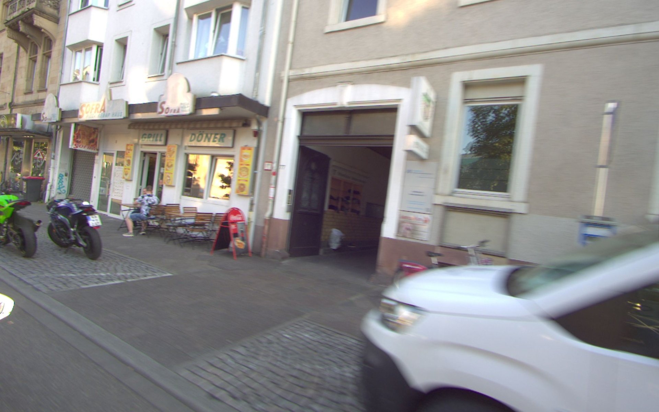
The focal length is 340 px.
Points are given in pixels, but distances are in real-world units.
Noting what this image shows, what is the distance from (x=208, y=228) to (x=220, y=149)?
227 cm

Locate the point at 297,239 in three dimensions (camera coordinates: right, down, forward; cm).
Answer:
(-84, 59, 855)

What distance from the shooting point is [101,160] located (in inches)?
514

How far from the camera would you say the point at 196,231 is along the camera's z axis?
8.33m

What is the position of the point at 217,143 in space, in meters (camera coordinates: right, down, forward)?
(-3.16, -1.92, 9.41)

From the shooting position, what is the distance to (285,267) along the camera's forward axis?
7470 mm

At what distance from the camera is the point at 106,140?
12.9 meters

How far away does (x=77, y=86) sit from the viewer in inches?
514

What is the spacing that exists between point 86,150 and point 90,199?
14.2 feet

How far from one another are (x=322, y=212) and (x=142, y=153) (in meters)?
6.97

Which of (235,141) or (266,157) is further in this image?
(235,141)

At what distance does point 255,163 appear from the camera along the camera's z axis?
8.64 meters

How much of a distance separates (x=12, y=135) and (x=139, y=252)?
14.9 m

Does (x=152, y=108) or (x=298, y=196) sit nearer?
(x=298, y=196)

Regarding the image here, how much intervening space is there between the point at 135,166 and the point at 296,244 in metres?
7.11

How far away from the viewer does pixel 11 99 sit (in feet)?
60.0

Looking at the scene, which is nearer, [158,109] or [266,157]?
[266,157]

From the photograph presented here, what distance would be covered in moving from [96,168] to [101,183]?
23.6 inches

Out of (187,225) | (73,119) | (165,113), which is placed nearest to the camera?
(165,113)

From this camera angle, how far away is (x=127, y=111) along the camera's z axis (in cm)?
1003

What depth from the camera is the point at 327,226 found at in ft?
32.7

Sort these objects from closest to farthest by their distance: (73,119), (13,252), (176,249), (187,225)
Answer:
1. (13,252)
2. (176,249)
3. (187,225)
4. (73,119)

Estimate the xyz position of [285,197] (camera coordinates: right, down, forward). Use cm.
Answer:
(-108, -40, 806)
